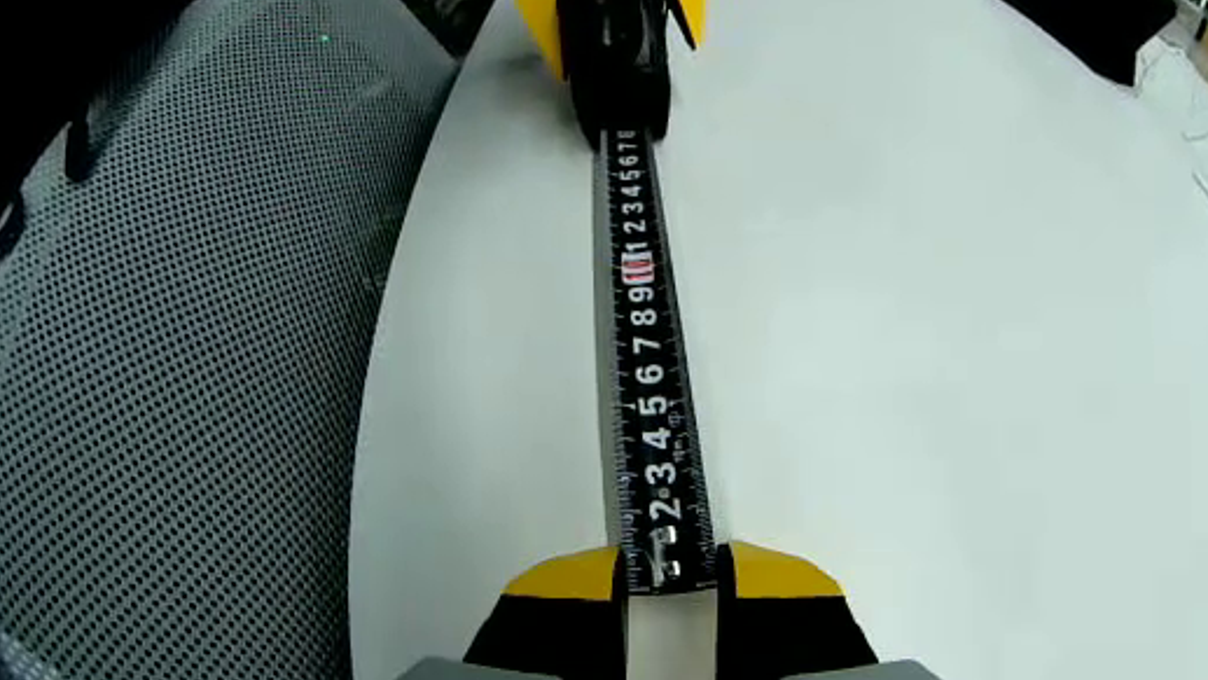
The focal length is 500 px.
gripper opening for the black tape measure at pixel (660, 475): 2.3cm.
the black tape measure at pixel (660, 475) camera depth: 12.7cm.
